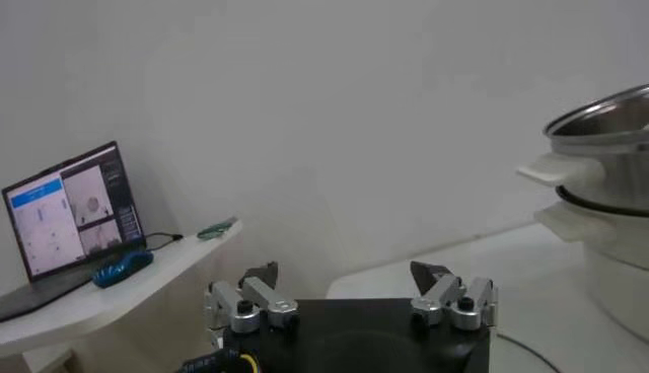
estimated depth of the laptop located at (70, 209) - 77.8cm
the point at (415, 113) camera range - 66.5cm
the point at (179, 203) depth - 81.8cm
depth at the point at (223, 35) - 70.9cm
the point at (276, 195) z-depth - 76.1cm
estimated depth of the point at (125, 274) - 48.5cm
the point at (497, 251) camera distance - 60.7cm
distance camera to the point at (393, 32) - 64.2cm
